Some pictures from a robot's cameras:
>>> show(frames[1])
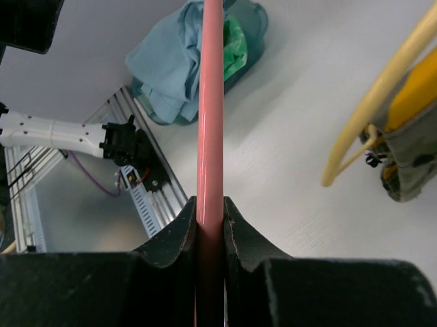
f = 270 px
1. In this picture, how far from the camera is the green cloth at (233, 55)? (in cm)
54.3 centimeters
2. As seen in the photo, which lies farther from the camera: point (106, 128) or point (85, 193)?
Point (85, 193)
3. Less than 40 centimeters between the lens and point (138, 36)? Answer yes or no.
No
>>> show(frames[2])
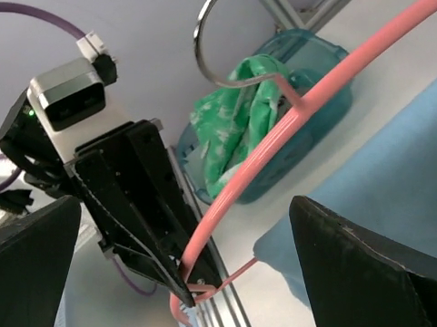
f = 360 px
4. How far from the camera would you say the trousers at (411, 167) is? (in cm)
25.4 centimeters
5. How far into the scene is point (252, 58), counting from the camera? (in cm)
53.3 centimeters
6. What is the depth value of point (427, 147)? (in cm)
24.8 centimeters
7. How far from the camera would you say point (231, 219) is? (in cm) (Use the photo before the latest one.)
10.6 centimeters
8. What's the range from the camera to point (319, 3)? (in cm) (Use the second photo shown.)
80.2 centimeters
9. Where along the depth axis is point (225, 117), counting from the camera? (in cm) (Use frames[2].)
59.3 centimeters
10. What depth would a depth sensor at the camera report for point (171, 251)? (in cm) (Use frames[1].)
7.7 centimeters
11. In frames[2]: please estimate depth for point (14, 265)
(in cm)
9.0 centimeters
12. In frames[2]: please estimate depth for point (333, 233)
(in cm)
10.9 centimeters
